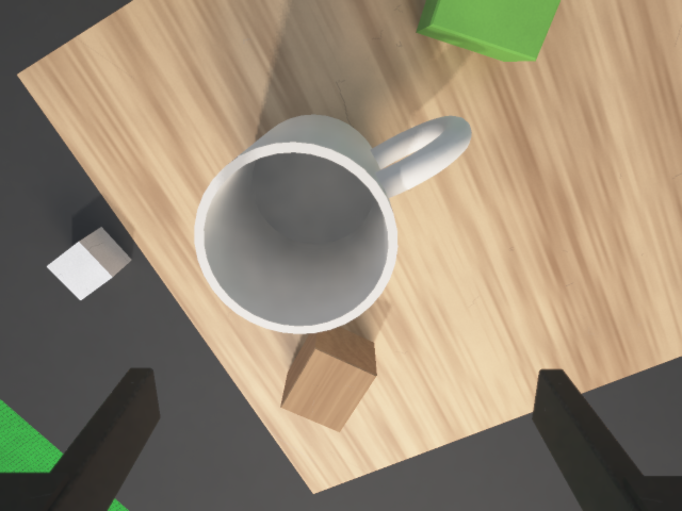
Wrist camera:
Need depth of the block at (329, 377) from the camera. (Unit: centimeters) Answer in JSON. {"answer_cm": 24.0}
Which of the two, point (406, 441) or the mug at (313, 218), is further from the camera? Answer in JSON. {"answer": "point (406, 441)"}
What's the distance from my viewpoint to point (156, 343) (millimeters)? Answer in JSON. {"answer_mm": 272}
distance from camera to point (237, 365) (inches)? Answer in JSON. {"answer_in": 10.9}
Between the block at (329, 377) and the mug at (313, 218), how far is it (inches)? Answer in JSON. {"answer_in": 3.1}
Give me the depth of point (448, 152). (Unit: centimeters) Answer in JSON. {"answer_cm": 15.7}
